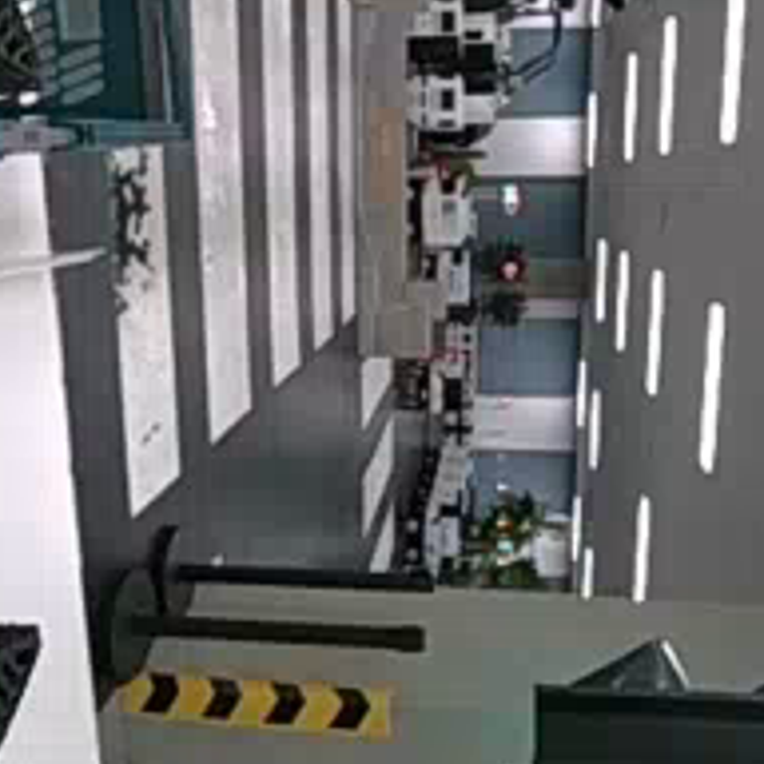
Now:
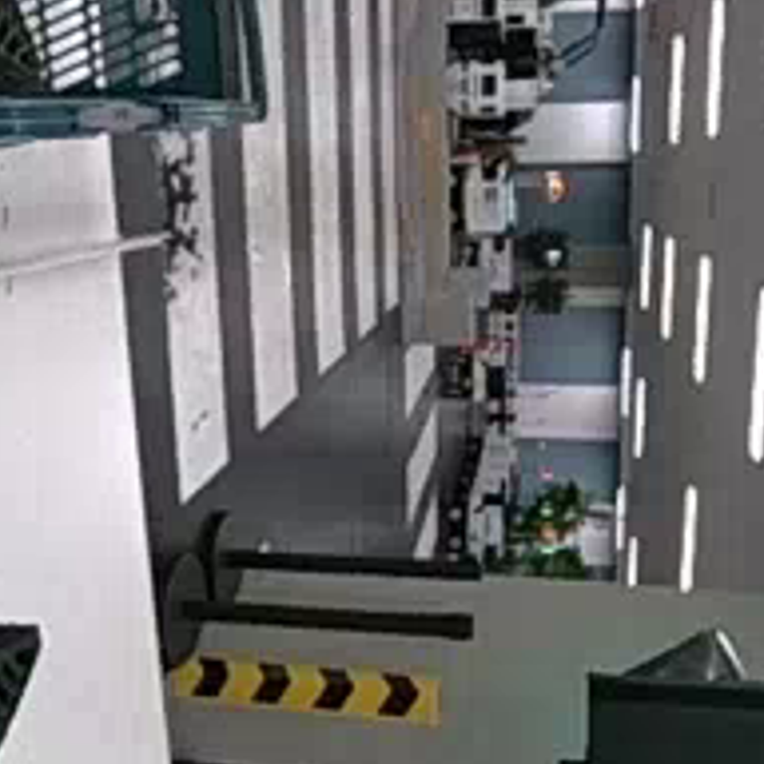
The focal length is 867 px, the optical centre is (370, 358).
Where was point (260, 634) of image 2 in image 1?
[211, 649]
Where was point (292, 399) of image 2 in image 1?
[246, 412]
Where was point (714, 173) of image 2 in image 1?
[666, 190]
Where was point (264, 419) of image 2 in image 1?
[217, 432]
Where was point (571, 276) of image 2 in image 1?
[527, 289]
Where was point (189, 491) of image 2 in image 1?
[139, 504]
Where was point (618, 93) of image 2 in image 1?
[575, 109]
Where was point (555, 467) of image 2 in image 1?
[511, 478]
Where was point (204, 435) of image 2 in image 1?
[156, 448]
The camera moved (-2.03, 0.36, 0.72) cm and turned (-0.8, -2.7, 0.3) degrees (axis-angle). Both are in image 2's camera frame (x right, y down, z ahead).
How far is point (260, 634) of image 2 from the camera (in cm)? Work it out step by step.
Match in image 1: (211, 649)
Lens distortion: small
Corrected for the turn = (211, 649) rotated by (0.8, 2.7, -0.3) degrees = (255, 634)
Disparity in x = 255 - 260 = -5 px, too small to triangulate
Depth: about 268.5 cm
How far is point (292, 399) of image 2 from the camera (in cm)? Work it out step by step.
Match in image 1: (246, 412)
Lens distortion: small
Corrected for the turn = (246, 412) rotated by (0.8, 2.7, -0.3) degrees = (288, 400)
Disparity in x = 288 - 292 = -4 px, too small to triangulate
Depth: about 381.8 cm
